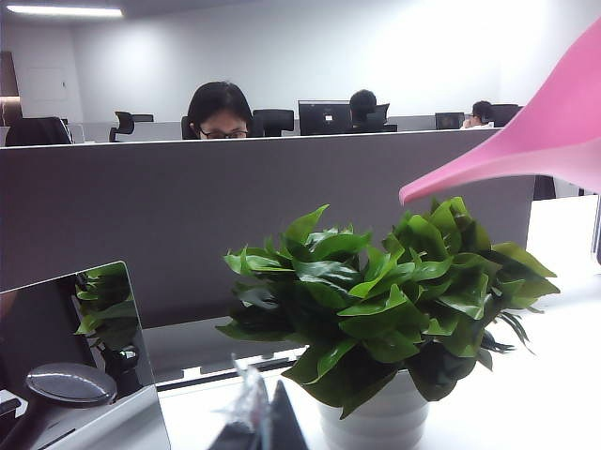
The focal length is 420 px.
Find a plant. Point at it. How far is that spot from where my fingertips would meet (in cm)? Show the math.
Where the fingertips would meet: pixel (266, 396), depth ≈ 9.5 cm
Plant: pixel (411, 308), depth ≈ 31.0 cm
Ahead = object depth − fingertip depth = 31.0 − 9.5 = 21.5 cm
Right of the fingertips ≈ 8.4 cm
Down from the fingertips ≈ 2.2 cm
Straight-line distance = √(ahead² + right² + down²) = √(21.5² + 8.4² + 2.2²) = 23.2 cm
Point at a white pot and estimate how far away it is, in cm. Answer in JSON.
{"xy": [389, 422], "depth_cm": 44.6}
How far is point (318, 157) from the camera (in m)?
0.728
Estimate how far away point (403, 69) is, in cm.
502.8
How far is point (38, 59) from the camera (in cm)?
640.3
